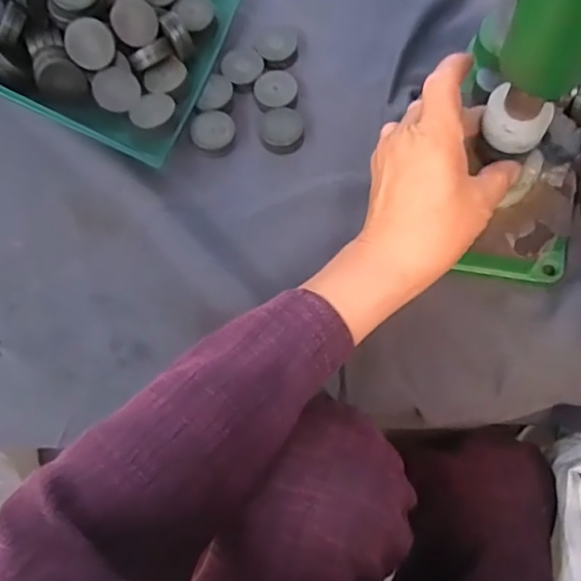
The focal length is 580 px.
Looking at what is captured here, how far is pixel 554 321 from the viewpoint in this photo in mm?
373

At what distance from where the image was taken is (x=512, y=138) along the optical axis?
13.27 inches

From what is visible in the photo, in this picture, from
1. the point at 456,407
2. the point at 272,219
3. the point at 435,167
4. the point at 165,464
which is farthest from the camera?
the point at 272,219

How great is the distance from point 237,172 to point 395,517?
10.45 inches

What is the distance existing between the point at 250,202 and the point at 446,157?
159 millimetres

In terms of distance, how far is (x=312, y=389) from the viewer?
30.7cm

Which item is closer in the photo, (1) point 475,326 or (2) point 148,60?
(1) point 475,326

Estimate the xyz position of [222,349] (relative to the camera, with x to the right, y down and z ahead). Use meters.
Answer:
(-0.035, 0.031, 0.306)

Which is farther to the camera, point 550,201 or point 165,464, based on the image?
point 550,201

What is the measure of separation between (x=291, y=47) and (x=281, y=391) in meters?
0.299

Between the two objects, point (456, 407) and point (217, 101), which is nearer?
point (456, 407)

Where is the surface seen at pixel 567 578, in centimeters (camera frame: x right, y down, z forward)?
(18.7, 19.5, 37.1)

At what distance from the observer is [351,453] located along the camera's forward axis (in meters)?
0.317

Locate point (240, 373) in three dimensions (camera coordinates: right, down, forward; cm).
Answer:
(-2.5, 4.3, 29.6)

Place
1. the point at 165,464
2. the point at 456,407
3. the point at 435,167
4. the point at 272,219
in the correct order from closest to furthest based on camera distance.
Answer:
the point at 165,464, the point at 435,167, the point at 456,407, the point at 272,219

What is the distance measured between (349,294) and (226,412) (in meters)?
0.090

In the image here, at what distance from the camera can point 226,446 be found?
291 mm

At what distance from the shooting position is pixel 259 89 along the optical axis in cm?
45.6

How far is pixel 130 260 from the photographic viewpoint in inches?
16.48

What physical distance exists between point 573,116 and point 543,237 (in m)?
0.099

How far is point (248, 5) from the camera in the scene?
0.493m

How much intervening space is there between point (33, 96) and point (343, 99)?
224mm

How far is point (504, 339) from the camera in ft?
1.221
